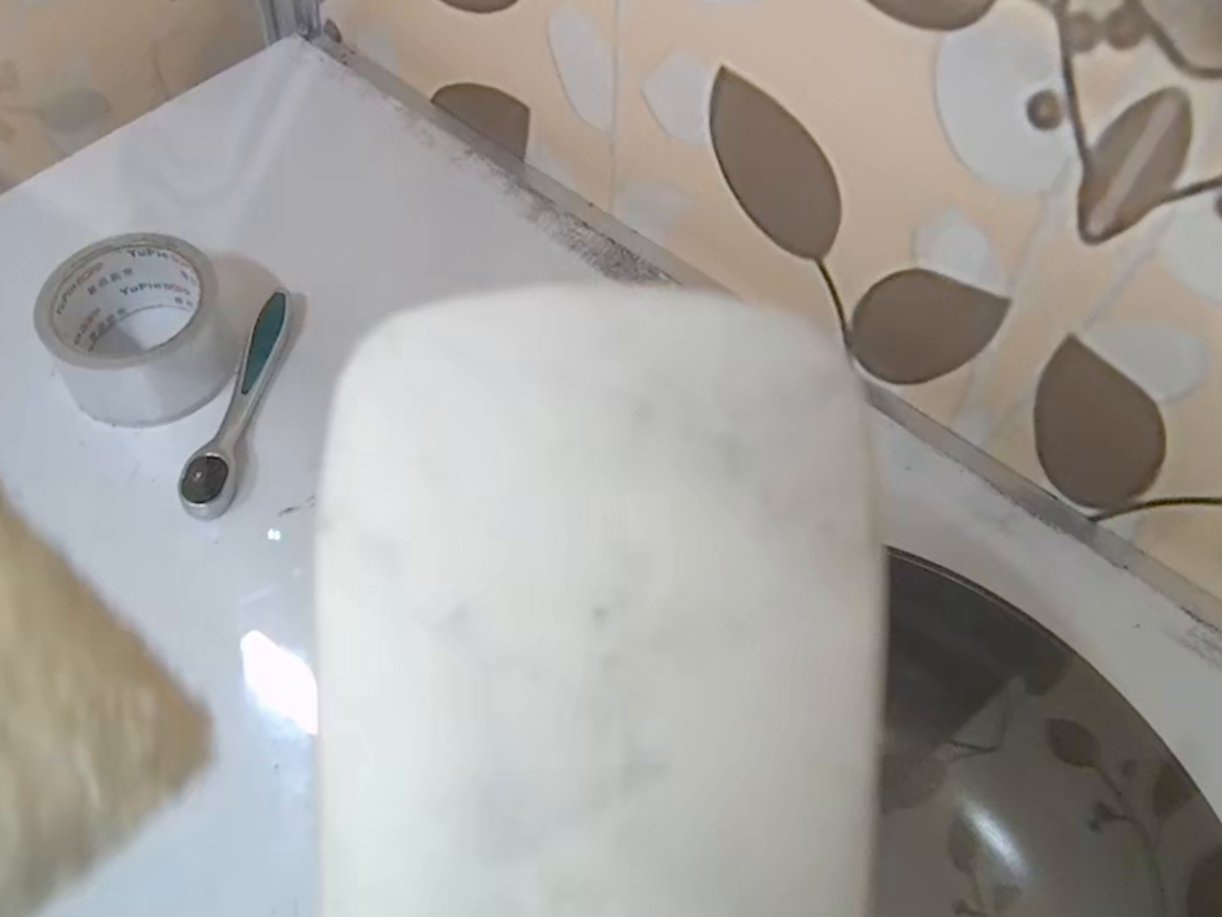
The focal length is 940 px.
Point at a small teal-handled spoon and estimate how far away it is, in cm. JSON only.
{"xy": [206, 487], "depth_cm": 50.0}
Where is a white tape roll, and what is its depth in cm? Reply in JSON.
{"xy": [132, 323], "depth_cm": 56.2}
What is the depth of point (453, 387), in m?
0.067
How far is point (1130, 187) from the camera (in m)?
0.423
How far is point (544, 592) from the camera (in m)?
0.065
